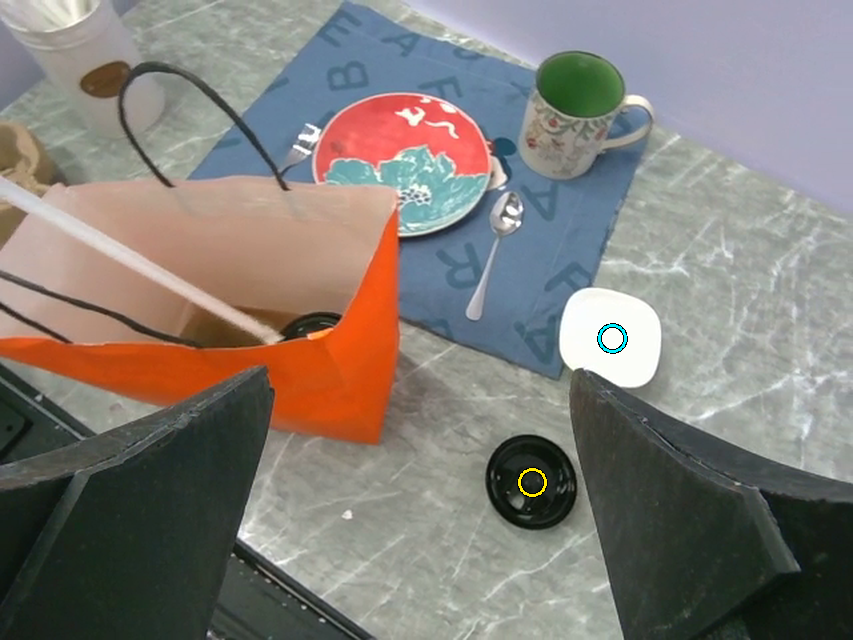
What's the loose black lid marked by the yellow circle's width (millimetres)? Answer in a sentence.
I'd say 89 millimetres.
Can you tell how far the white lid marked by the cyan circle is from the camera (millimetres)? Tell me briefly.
540 millimetres, roughly.
